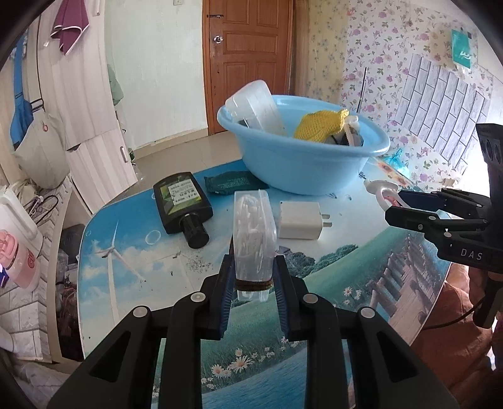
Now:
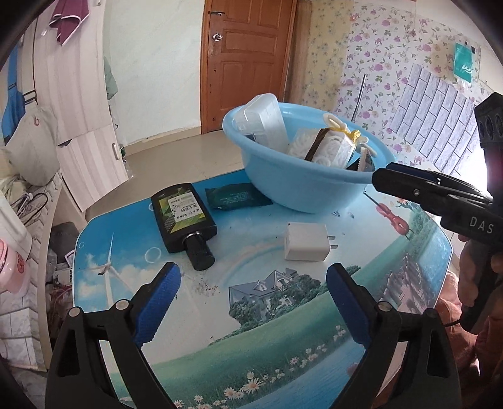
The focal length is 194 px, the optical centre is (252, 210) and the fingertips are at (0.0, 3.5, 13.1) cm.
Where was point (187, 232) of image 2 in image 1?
[184, 213]
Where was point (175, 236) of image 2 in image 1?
[172, 217]
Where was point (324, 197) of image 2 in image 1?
[318, 177]
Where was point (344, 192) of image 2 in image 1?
[338, 170]
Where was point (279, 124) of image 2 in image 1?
[271, 109]
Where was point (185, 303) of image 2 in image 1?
[179, 279]
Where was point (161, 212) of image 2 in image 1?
[161, 197]
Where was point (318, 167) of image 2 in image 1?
[307, 143]
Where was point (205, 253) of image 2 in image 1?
[199, 230]
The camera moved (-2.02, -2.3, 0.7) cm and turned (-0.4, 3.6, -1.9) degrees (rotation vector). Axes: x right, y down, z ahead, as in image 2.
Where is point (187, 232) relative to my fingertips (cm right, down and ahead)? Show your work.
Match in image 1: (184, 213)
Lens distortion: small
Without the rotation = (184, 213) rotated by (0.4, -3.6, 1.9) degrees = (170, 209)
Parallax in y = 209 - 232 = -23 px
Pixels from centre = 209 - 210 = -1 px
Depth = (focal length · move down - pixels from centre · move ahead) / parallax = (194 · (-2.3) - (-1) · 0.7) / (-23) = (-446.2 - (-0.7)) / (-23) = -445.5 / (-23) = 19.4 cm
Right of the camera ≈ -6.8 cm
Down from the camera ≈ 2.3 cm
Offset = (right, down, depth) - fingertips = (-6.8, 2.3, 19.4) - (0.0, 3.5, 13.1) = (-6.8, -1.2, 6.3) cm
Between the fingers? no
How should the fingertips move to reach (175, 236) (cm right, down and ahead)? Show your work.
Match in image 1: (172, 217)
Lens distortion: too large to triangulate
Estimated depth ≈ 18.0 cm
Right of the camera ≈ -7.7 cm
Down from the camera ≈ 2.6 cm
Offset = (right, down, depth) - fingertips = (-7.7, 2.6, 18.0) - (0.0, 3.5, 13.1) = (-7.7, -0.9, 4.9) cm
Between the fingers? no
